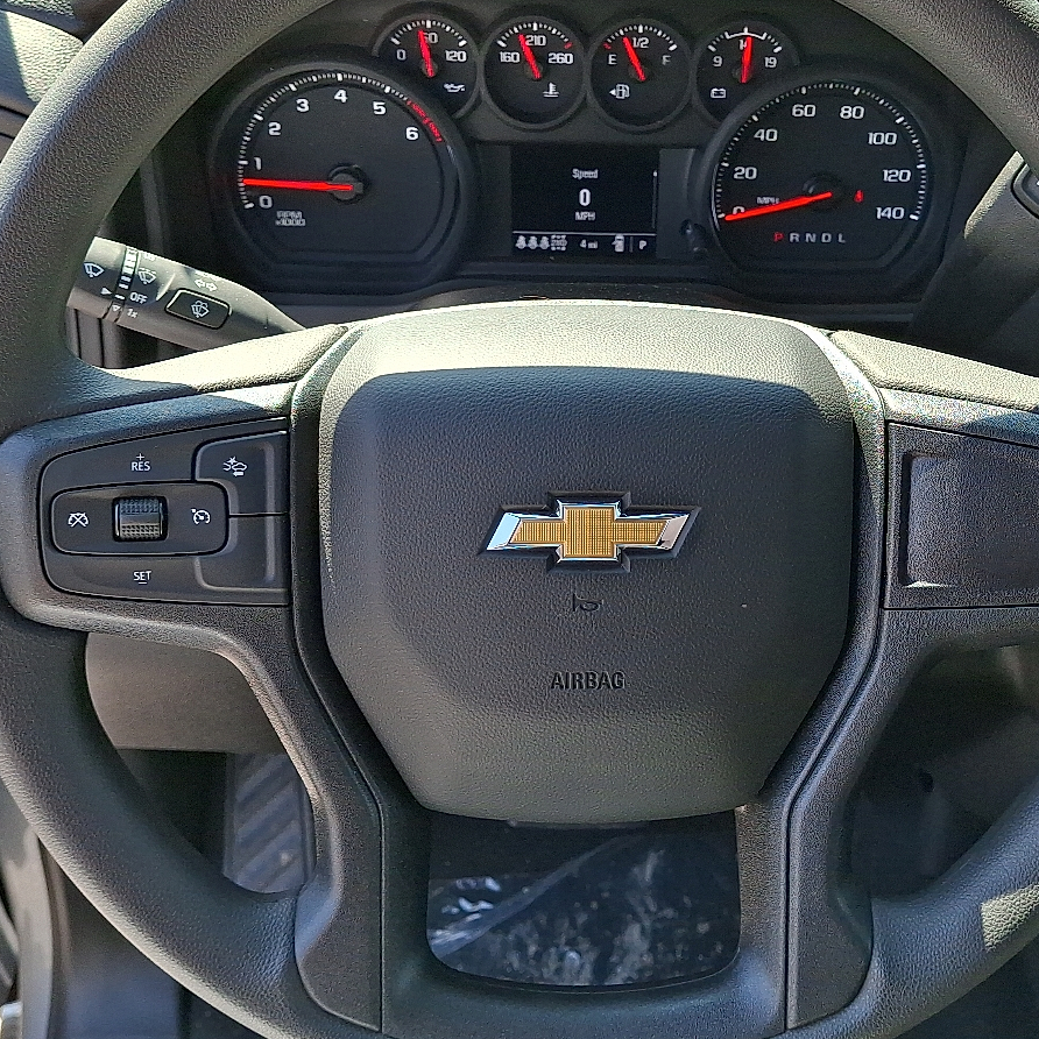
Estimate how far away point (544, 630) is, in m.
0.391
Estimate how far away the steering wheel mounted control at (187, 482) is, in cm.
41.6
